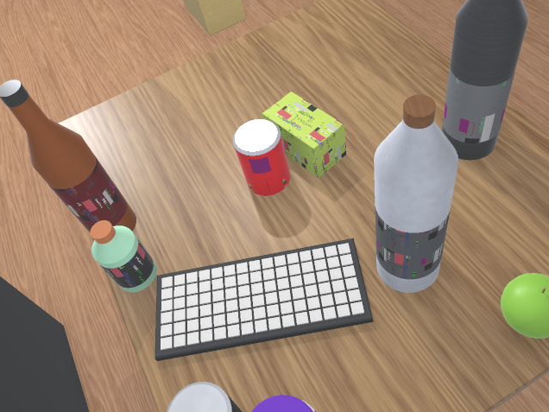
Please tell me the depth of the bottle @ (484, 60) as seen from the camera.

About 66 centimetres

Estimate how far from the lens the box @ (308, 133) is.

About 82 centimetres

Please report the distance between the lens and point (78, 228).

About 172 centimetres

